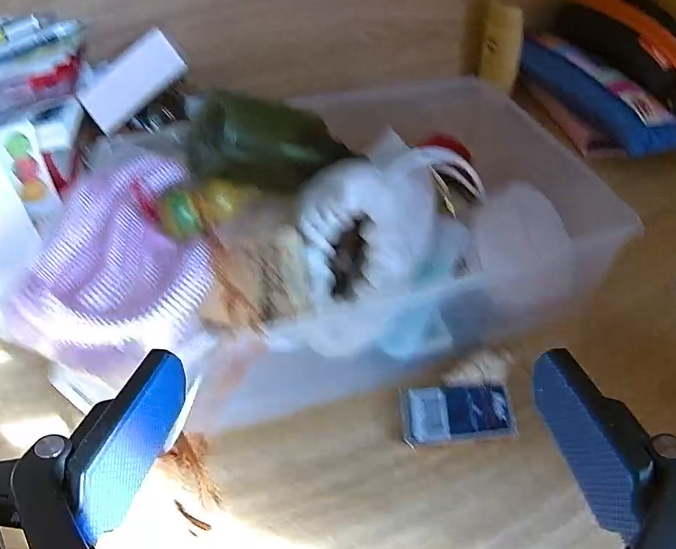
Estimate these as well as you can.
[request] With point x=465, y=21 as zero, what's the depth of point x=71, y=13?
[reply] -11.8 cm, approximately.
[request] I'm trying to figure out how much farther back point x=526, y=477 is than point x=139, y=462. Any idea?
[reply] 8.7 cm more distance.
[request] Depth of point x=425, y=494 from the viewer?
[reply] Approximately 17.1 cm.
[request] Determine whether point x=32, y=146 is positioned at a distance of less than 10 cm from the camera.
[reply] No.
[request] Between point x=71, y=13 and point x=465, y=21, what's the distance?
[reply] That's roughly 34.8 cm.
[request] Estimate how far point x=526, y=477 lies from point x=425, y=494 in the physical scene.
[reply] Looks like 4.6 cm.
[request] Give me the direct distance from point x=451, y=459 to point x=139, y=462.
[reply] Approximately 14.0 cm.
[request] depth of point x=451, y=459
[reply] Roughly 18.0 cm from the viewpoint.
